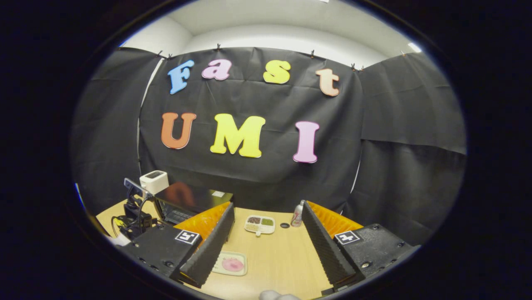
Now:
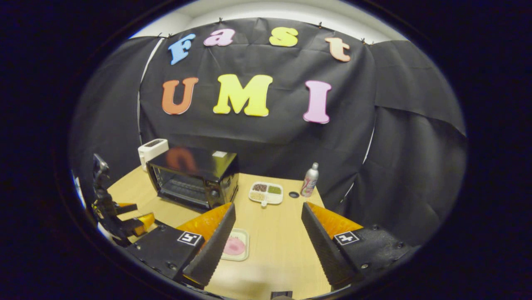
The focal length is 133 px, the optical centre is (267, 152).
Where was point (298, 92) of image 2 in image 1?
[289, 133]
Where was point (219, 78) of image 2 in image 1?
[216, 117]
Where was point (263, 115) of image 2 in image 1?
[256, 157]
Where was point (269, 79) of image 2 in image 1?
[262, 120]
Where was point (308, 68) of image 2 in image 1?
[299, 107]
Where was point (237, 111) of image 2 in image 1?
[232, 151]
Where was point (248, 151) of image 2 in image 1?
[243, 188]
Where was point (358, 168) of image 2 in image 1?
[346, 197]
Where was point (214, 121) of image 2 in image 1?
[211, 159]
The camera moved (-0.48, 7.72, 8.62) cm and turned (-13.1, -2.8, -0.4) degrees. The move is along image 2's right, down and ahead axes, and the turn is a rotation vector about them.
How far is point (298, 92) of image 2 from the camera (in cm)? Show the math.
Match in image 1: (289, 133)
Lens distortion: too large to triangulate
Depth ~ 68.1 cm
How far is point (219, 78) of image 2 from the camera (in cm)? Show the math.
Match in image 1: (216, 117)
Lens distortion: too large to triangulate
Depth ~ 68.0 cm
